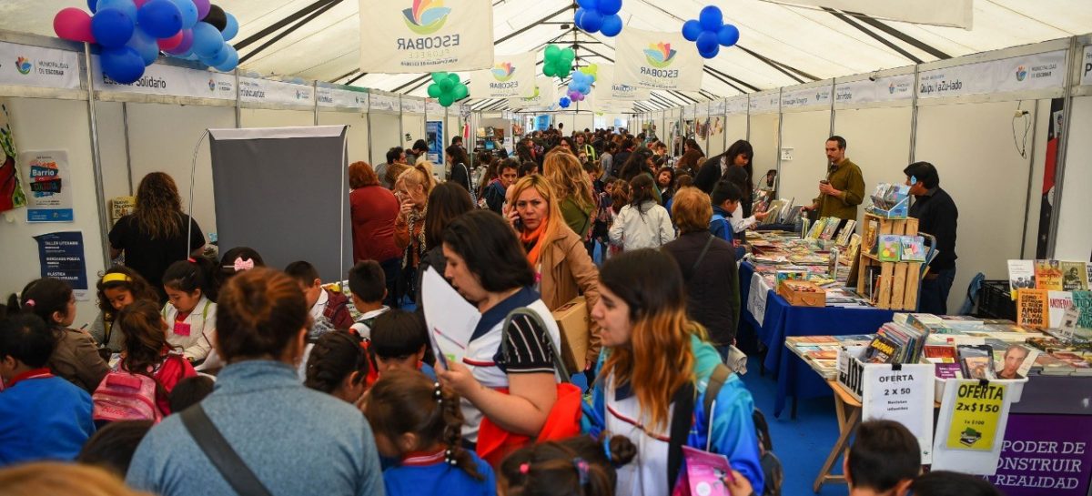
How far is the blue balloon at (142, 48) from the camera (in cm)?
459.0
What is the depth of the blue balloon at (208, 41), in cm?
522.7
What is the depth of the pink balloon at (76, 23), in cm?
427.7
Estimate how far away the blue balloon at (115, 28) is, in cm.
428.9
